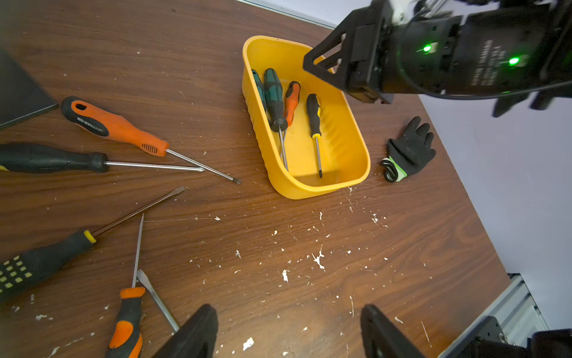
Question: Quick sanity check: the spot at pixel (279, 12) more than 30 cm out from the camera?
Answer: yes

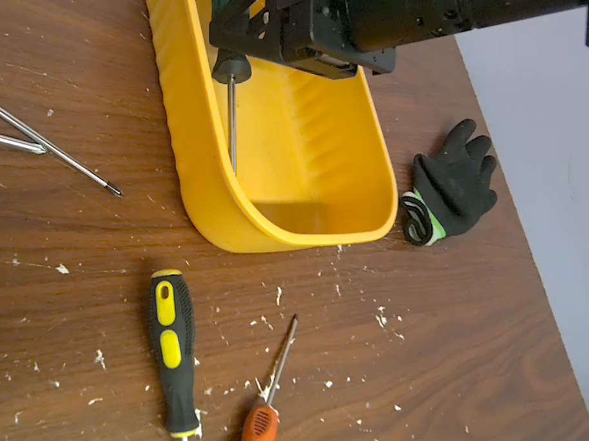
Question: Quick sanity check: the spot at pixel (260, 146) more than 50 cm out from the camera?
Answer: no

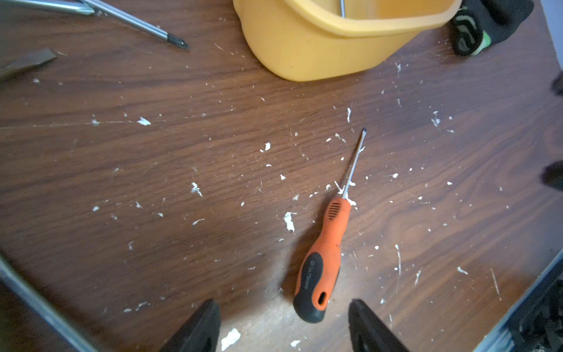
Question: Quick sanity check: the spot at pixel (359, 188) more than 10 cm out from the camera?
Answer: yes

